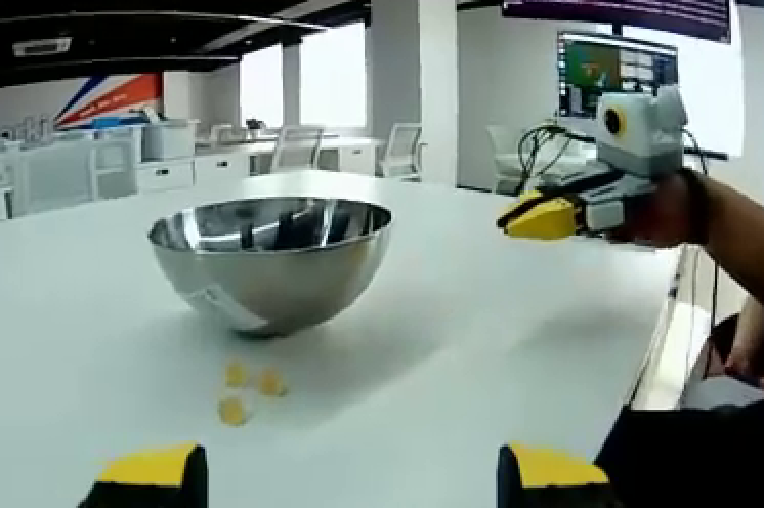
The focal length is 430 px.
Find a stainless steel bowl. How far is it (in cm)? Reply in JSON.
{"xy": [261, 265], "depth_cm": 26.6}
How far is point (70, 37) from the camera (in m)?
4.849
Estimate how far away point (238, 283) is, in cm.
27.2
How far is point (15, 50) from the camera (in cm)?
446.5
